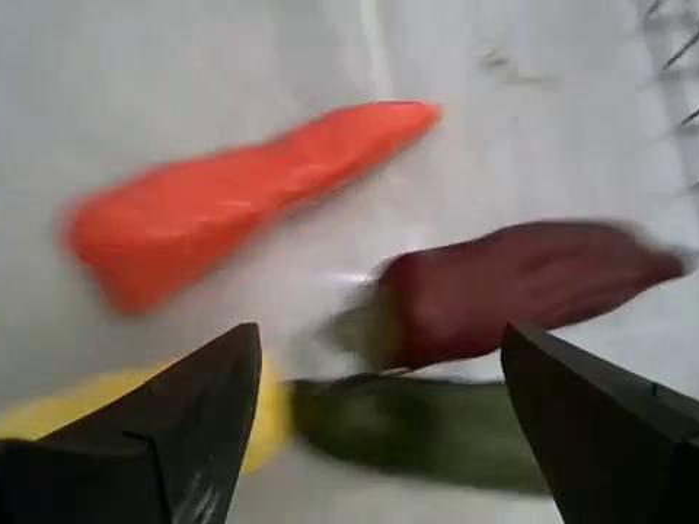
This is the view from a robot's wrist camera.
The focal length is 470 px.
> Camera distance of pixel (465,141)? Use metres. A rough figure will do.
0.21 metres.
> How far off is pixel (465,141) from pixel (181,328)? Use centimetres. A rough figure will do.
14 centimetres.
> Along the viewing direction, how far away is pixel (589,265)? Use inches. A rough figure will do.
7 inches.
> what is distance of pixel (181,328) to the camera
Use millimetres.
169 millimetres.
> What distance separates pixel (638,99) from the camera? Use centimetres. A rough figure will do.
23 centimetres.
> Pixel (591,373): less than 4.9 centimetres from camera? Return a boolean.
False
